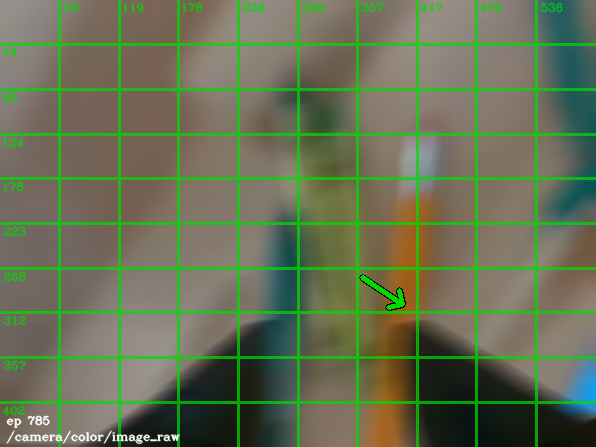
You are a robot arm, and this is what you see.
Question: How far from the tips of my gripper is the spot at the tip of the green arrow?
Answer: I'd put it at 63 millimeters.

